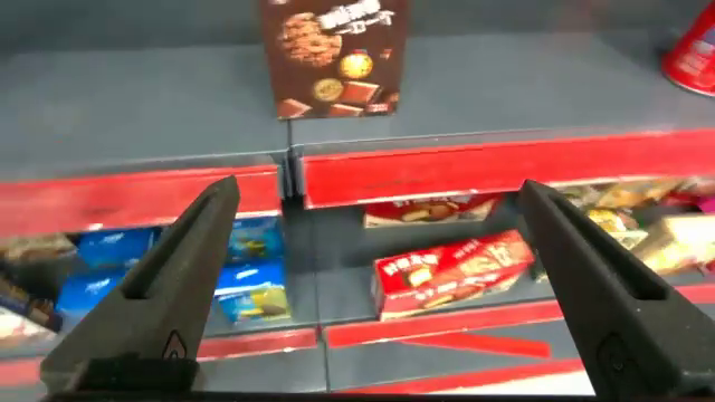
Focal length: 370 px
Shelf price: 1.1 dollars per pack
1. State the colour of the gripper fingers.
black
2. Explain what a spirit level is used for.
It is used to check whether a surface is level or upright.
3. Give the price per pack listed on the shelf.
1.1 dollars
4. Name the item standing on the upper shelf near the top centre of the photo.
a brown box with cookie pictures
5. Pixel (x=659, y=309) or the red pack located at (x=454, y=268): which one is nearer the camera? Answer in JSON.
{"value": "pixel (x=659, y=309)"}
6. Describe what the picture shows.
A black two-fingered gripper faces grey store shelves with red edging that hold colourful packaged snacks.
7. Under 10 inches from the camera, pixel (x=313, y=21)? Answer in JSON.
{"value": true}
